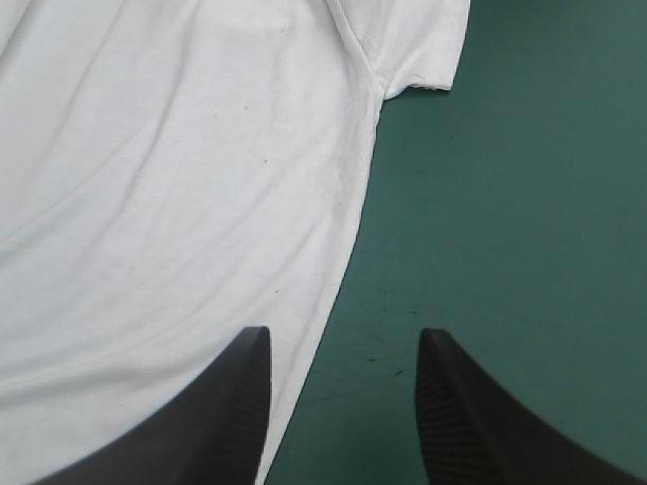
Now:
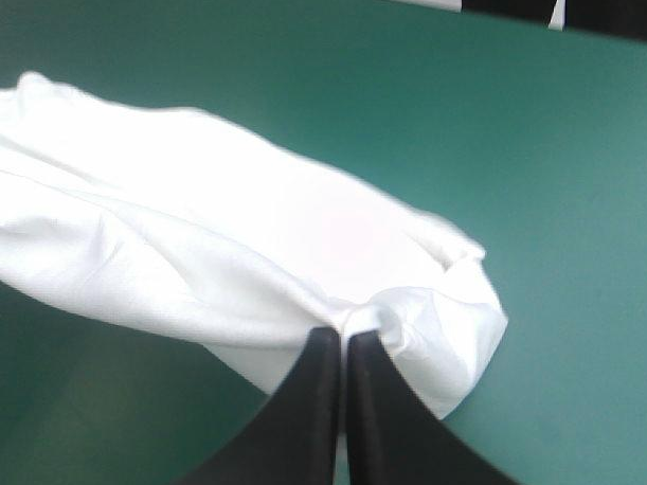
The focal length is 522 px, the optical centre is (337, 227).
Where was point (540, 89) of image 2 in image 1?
out of view
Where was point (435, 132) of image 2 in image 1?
out of view
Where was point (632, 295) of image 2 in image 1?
out of view
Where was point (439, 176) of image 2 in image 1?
out of view
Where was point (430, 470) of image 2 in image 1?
on the gripper
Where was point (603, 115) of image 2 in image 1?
out of view
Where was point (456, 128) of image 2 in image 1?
out of view
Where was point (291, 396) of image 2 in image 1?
on the gripper
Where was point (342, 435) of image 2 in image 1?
on the gripper
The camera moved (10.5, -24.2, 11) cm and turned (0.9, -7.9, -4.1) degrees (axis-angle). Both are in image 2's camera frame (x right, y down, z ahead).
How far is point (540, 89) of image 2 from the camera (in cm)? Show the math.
Same point in image 1: out of view, so can't triangulate
Estimated depth ≈ 38.2 cm
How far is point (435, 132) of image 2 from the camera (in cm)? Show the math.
Same point in image 1: out of view, so can't triangulate
Estimated depth ≈ 38.3 cm
